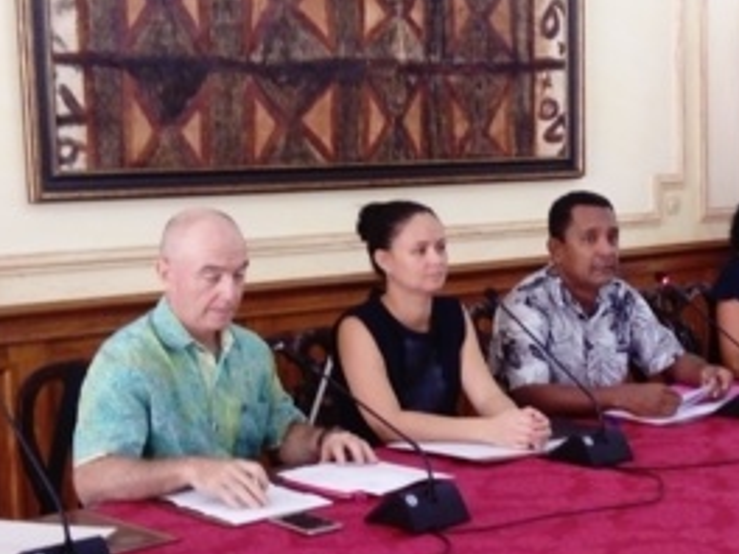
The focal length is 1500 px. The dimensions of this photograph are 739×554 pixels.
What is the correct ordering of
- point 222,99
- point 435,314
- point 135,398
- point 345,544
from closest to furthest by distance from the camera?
1. point 345,544
2. point 135,398
3. point 435,314
4. point 222,99

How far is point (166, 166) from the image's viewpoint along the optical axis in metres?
3.04

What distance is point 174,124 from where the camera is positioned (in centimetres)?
304

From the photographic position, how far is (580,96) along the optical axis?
3671 mm

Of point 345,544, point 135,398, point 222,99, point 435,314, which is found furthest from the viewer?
point 222,99

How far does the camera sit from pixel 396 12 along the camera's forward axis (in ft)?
10.9

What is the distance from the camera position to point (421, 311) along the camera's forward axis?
2546 millimetres

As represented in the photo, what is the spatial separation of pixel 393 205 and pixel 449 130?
97cm

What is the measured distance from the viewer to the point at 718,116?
4.06m

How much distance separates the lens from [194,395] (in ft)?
7.20

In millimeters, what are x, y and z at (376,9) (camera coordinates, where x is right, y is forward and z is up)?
(17, 3308, 581)

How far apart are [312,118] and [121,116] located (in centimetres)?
43

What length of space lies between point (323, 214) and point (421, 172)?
0.27m

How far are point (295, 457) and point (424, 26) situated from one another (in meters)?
1.40

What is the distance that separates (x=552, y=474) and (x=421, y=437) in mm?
325

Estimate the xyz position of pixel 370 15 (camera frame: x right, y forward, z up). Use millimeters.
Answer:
(5, 3299, 567)

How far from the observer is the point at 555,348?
112 inches

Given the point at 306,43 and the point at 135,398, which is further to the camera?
the point at 306,43

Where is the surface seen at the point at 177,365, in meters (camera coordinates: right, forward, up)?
(-0.27, 2.18, -0.13)

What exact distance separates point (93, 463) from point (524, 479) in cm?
57

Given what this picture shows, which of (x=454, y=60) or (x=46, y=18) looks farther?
(x=454, y=60)

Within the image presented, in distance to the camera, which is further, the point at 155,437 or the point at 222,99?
the point at 222,99

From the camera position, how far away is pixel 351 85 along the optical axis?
3280 millimetres
